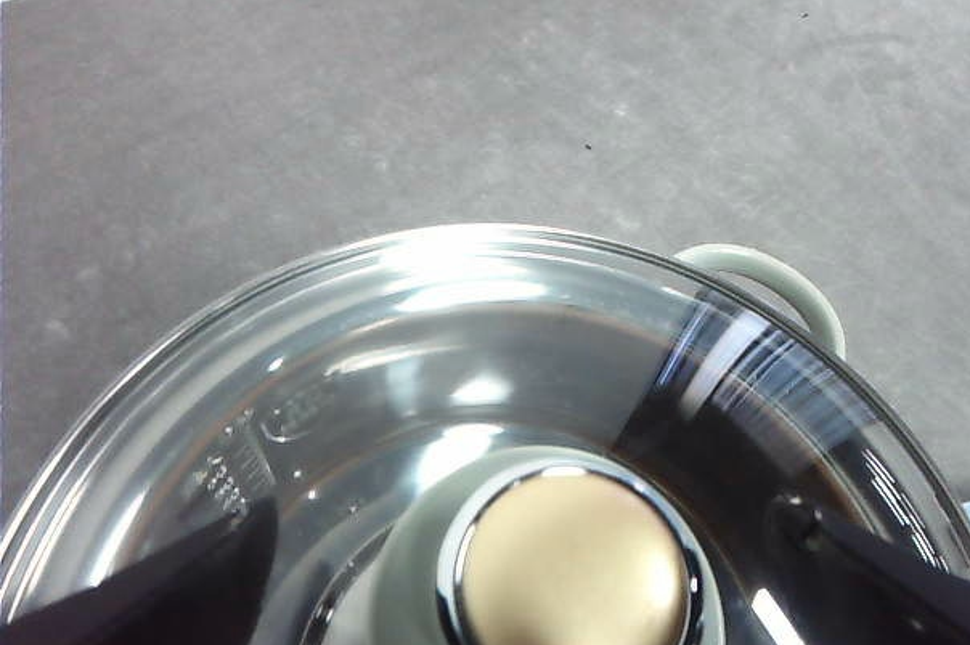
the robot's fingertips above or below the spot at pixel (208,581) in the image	above
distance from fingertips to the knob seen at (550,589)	0.6 inches
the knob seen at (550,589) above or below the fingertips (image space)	below
